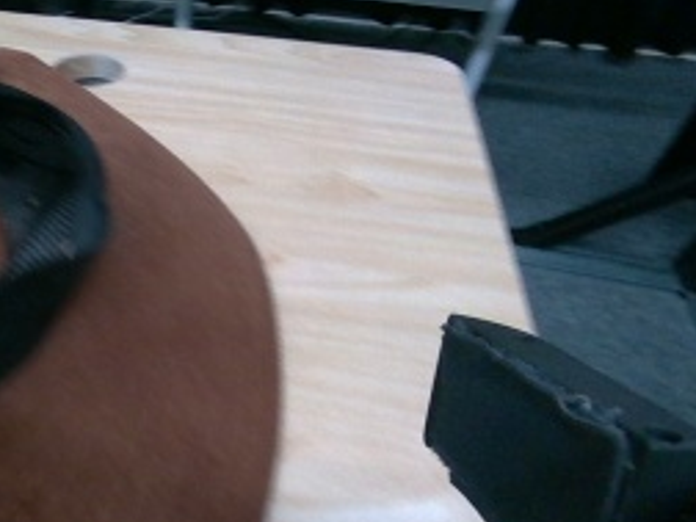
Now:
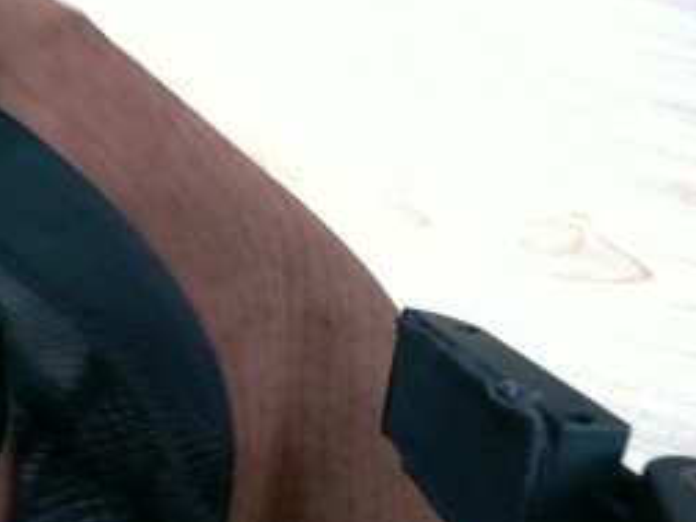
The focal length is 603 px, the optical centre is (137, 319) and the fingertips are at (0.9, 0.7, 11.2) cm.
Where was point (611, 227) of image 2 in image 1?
[354, 176]
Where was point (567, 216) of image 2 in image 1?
[329, 174]
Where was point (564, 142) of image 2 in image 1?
[325, 142]
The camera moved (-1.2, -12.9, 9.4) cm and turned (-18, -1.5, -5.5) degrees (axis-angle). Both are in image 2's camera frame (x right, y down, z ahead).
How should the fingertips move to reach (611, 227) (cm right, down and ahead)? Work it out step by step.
In image 1: (354, 176)
Lens distortion: small
With the camera's turn undone = (354, 176) rotated by (18, 1.5, 5.5) degrees = (427, -24)
Parallax in y = -24 - 227 = -251 px
Pixels from centre = -24 - 319 = -343 px
Depth = (focal length * move down - pixels from centre * move ahead) / parallax = (603 * (-12.9) - (-343) * 9.4) / (-251) = (-7778.7 - (-3224.2)) / (-251) = -4554.5 / (-251) = 18.1 cm
Right of the camera ~ 14.4 cm
Down from the camera ~ -2.8 cm
From the fingertips = (right, down, depth) - fingertips = (14.4, -2.8, 18.1) - (0.9, 0.7, 11.2) = (13.5, -3.5, 6.9) cm
Would closing now pinch that exact spot? no
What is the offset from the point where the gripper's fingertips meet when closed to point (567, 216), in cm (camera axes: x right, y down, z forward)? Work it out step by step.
In image 1: (329, 174)
Lens distortion: small
With the camera's turn undone = (329, 174) rotated by (18, 1.5, 5.5) degrees = (399, -29)
Parallax in y = -29 - 216 = -245 px
Pixels from centre = -29 - 319 = -348 px
Depth = (focal length * move down - pixels from centre * move ahead) / parallax = (603 * (-12.9) - (-348) * 9.4) / (-245) = (-7778.7 - (-3271.2)) / (-245) = -4507.5 / (-245) = 18.4 cm
Right of the camera ~ 13.3 cm
Down from the camera ~ -3.2 cm
From the fingertips = (right, down, depth) - fingertips = (13.3, -3.2, 18.4) - (0.9, 0.7, 11.2) = (12.4, -3.9, 7.2) cm
Would closing now pinch that exact spot? no
